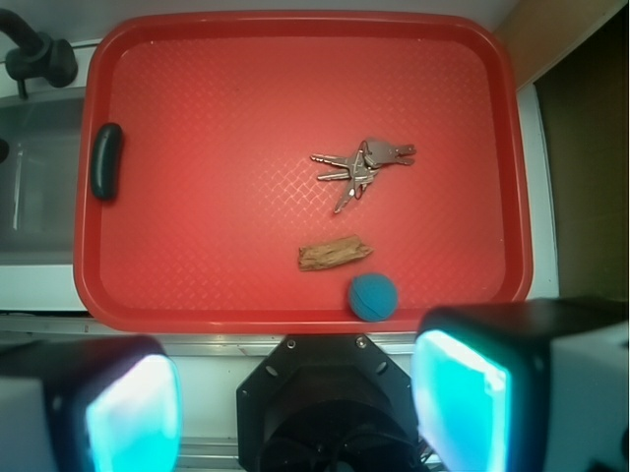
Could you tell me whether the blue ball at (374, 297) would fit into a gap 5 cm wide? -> Yes.
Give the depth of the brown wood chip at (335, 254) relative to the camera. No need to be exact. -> 29 cm.
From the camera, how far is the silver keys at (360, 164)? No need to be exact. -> 30 cm.
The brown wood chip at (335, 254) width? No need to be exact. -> 2 cm.
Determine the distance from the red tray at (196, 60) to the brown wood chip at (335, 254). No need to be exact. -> 23 cm.
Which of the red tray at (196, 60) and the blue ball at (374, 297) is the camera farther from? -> The red tray.
